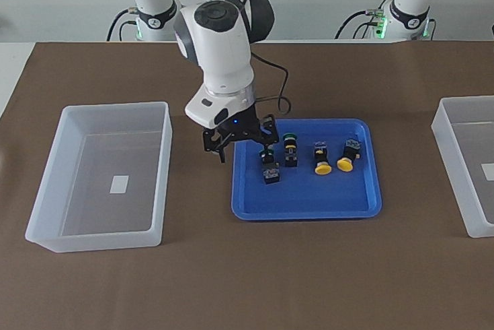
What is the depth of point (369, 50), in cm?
123.9
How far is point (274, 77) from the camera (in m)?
1.169
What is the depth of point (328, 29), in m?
2.039
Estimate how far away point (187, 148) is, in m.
1.022
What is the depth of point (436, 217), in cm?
93.0
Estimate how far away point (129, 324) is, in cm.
78.7
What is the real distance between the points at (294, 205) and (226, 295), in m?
0.238
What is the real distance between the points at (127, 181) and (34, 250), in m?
0.226
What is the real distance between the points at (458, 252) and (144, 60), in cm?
95.8
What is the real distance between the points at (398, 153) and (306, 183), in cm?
24.7
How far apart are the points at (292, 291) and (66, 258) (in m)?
0.473
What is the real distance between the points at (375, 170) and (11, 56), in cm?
107.0
